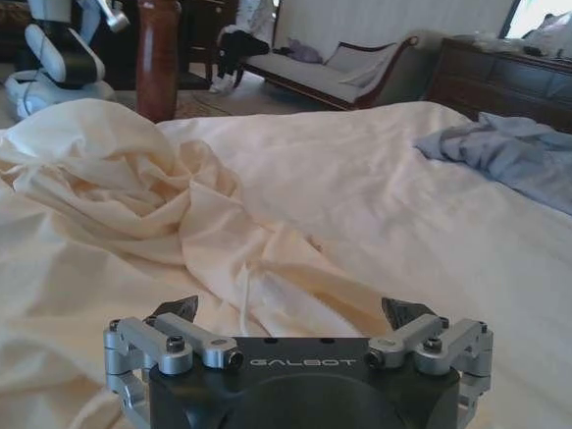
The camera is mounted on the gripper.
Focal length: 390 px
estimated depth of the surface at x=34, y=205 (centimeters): 36.3
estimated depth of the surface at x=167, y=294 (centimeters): 35.8
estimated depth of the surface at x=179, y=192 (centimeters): 46.0
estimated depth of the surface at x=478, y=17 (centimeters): 306.9
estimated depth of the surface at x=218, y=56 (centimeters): 383.5
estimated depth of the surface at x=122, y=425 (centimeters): 24.3
